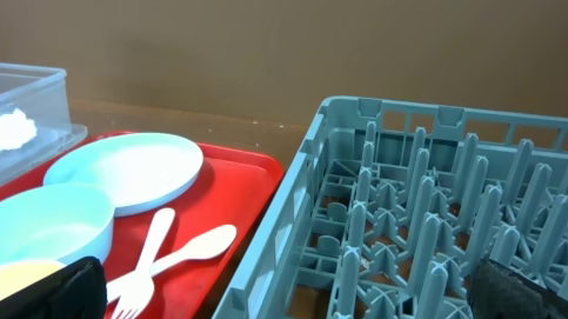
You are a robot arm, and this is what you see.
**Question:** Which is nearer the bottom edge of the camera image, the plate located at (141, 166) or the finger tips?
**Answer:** the finger tips

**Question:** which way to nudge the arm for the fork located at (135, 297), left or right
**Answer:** left

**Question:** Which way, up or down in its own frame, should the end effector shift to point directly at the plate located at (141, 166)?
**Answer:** down

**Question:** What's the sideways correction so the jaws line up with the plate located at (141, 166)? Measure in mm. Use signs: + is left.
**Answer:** +195

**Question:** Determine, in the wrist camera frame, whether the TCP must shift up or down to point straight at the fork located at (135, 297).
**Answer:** down

